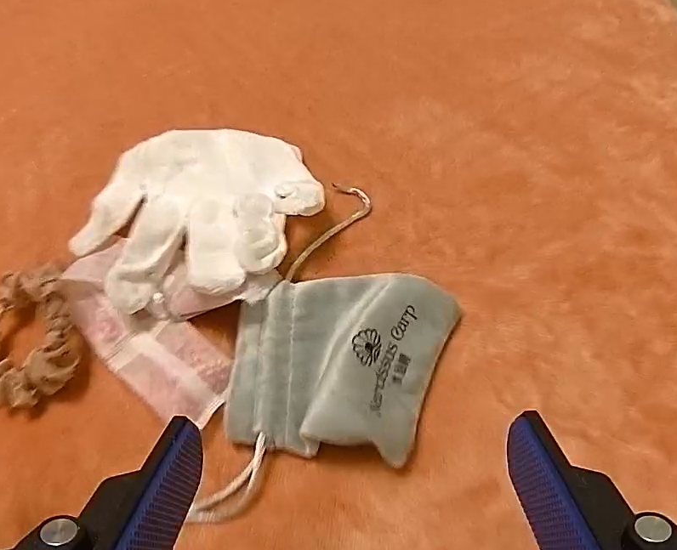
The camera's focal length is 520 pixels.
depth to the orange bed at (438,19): 34.6 centimeters.
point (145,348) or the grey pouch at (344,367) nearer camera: The grey pouch at (344,367).
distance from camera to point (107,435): 19.6 centimeters.
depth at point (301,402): 18.7 centimeters.
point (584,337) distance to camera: 20.1 centimeters.
